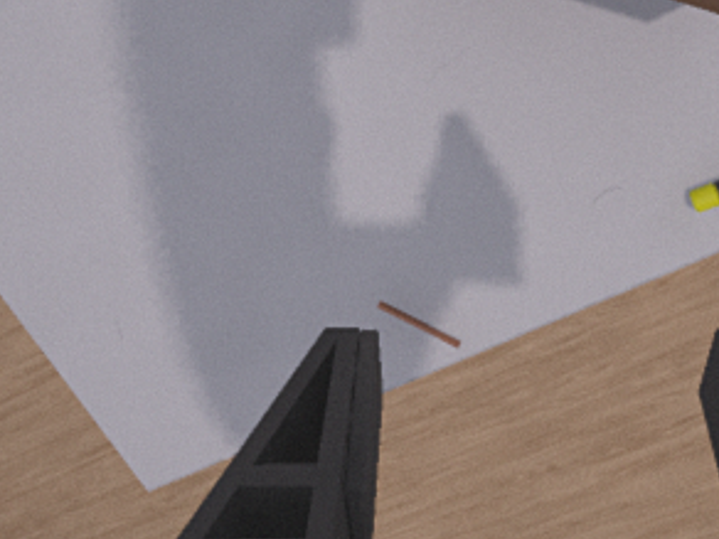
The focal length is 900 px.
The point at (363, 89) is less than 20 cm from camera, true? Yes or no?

no

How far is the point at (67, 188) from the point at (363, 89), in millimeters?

127 mm

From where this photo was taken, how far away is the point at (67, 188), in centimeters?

37 cm

